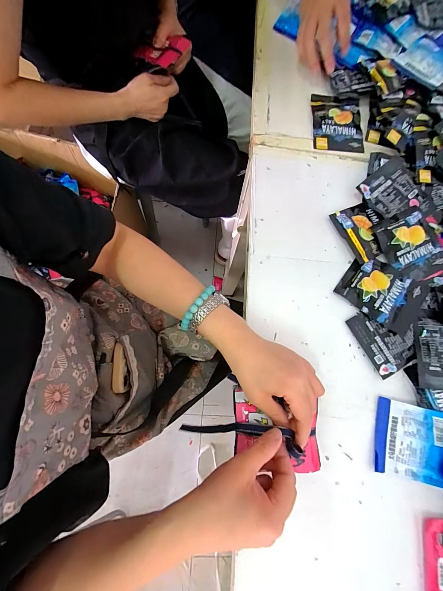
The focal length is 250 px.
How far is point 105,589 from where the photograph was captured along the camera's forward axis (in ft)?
0.693

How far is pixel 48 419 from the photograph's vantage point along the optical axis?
0.760 ft

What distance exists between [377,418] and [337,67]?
0.581 meters

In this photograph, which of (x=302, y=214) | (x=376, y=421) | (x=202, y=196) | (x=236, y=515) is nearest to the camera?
(x=236, y=515)

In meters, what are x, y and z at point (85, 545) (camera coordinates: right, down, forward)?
(-0.128, 0.235, 0.236)

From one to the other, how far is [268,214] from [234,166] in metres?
0.302

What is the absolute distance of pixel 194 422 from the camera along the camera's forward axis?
98.9cm

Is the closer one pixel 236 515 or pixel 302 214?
pixel 236 515

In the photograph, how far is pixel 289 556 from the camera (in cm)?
28.6

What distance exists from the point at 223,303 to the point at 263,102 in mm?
366

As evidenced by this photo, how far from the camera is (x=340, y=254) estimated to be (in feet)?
1.245

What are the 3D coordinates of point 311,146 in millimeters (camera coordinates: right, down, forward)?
(150, -248, 421)

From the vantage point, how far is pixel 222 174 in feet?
2.011

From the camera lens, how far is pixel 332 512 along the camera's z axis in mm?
300

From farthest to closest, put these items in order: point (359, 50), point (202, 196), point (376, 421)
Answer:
point (202, 196) → point (359, 50) → point (376, 421)

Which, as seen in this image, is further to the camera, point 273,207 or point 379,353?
point 273,207

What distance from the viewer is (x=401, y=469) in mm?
316

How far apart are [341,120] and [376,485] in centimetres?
54.8

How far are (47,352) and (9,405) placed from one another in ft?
0.148

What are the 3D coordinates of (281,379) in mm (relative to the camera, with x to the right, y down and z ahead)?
(60, 84, 252)

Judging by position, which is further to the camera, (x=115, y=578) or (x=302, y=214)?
(x=302, y=214)

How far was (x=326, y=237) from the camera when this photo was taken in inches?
15.13

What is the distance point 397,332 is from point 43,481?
1.453 feet
